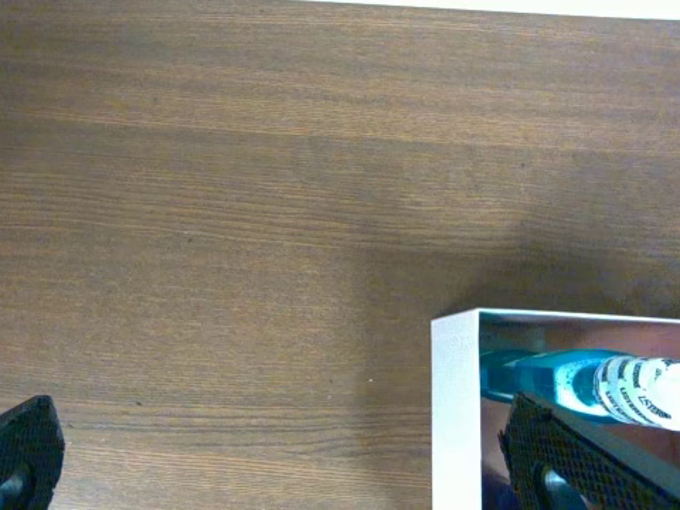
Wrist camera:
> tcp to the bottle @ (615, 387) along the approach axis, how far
10.4 cm
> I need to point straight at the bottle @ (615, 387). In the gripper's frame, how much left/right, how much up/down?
right by 16.3 cm / down by 8.6 cm
